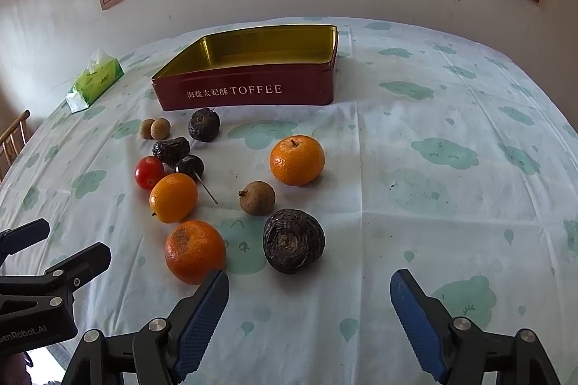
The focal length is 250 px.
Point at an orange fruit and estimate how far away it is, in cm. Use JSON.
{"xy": [298, 156], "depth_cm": 18.0}
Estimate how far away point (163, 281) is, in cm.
15.6
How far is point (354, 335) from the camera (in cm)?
13.5
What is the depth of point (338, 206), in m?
0.19
